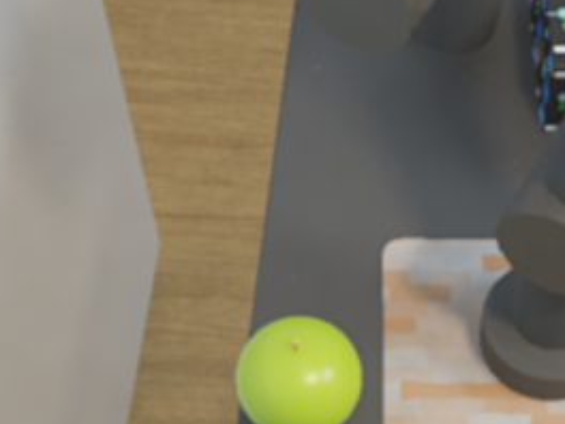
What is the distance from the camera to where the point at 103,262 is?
1.661m

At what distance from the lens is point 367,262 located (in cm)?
86.1

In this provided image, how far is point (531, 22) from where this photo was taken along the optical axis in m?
0.966

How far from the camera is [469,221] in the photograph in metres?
0.875

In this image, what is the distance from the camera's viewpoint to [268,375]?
2.459 feet

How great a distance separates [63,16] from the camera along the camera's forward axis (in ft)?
4.705

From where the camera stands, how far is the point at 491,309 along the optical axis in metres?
0.794
